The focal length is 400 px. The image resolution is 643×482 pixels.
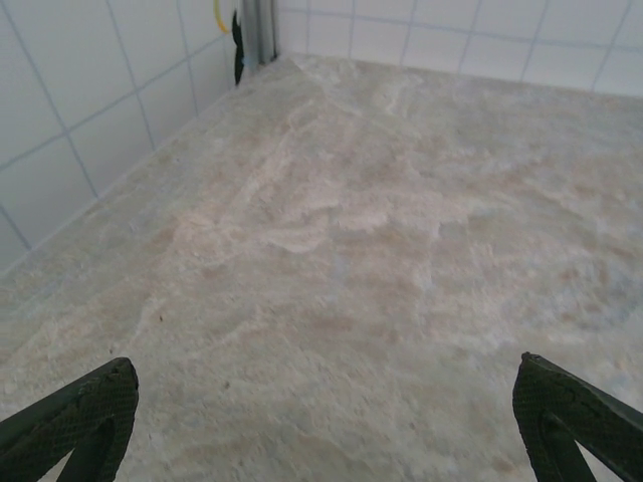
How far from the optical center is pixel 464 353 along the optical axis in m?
0.190

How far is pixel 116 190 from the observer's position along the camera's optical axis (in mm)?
284

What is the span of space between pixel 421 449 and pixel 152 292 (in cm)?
15.6

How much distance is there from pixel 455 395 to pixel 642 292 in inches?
5.29

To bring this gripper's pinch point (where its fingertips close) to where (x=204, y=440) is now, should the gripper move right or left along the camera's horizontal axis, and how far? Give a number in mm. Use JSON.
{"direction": "left", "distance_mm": 49}

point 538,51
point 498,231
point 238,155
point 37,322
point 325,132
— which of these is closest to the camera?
point 37,322

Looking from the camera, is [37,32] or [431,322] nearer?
[431,322]

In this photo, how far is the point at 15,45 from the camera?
10.02 inches

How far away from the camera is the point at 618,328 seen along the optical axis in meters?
0.201

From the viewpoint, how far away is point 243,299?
0.213m

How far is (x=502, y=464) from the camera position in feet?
0.505

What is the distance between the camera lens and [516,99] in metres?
0.408

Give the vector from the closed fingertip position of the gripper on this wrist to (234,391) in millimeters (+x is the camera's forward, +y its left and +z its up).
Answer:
(80, 40, -33)

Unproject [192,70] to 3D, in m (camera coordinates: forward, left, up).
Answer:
(0.434, 0.142, 0.191)

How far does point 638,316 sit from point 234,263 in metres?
0.223

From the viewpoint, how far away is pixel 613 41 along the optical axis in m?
0.430

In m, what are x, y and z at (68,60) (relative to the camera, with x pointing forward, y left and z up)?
(0.292, 0.188, 0.136)

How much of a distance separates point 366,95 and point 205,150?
0.183m

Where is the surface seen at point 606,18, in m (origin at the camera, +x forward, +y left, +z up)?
(0.419, -0.307, 0.241)

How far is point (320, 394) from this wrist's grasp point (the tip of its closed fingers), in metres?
0.086

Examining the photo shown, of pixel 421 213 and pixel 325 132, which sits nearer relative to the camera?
pixel 421 213

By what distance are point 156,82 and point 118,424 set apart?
0.374 meters

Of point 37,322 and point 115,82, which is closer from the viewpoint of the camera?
point 37,322

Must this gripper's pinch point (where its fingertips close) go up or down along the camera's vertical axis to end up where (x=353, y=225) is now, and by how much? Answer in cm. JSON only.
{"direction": "up", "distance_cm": 4.4}

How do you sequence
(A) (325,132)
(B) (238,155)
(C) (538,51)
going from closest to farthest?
(B) (238,155) < (A) (325,132) < (C) (538,51)

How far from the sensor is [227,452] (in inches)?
6.15
